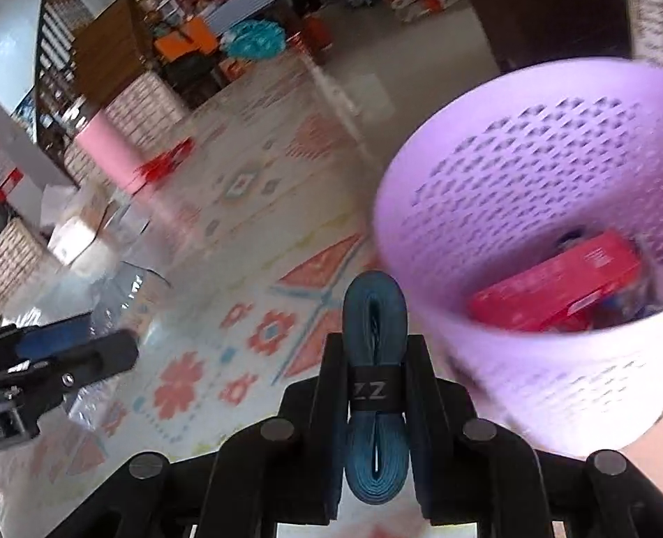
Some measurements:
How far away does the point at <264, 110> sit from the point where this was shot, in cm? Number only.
53.7

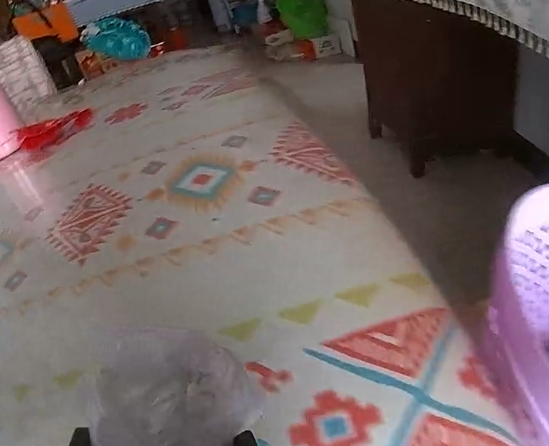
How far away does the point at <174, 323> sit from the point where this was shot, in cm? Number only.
21.0

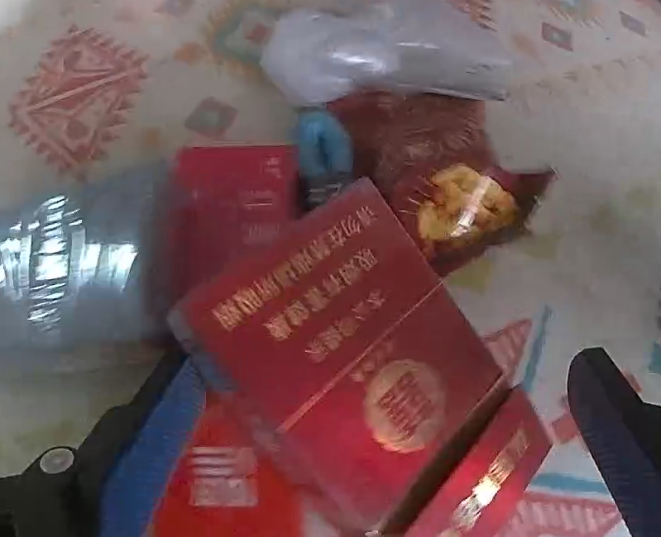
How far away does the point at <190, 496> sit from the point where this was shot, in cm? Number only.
11.3

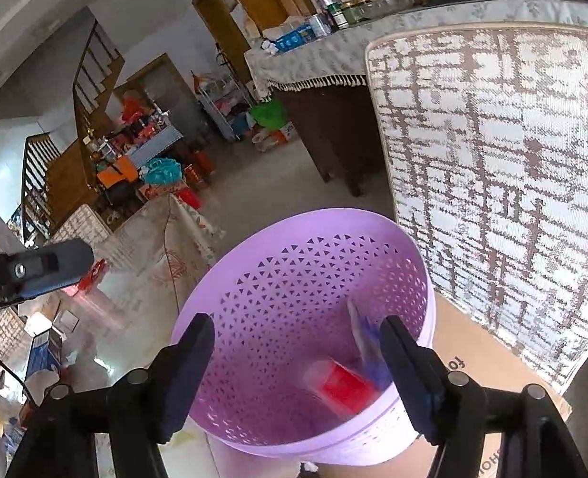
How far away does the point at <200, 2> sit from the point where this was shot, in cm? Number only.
266.4

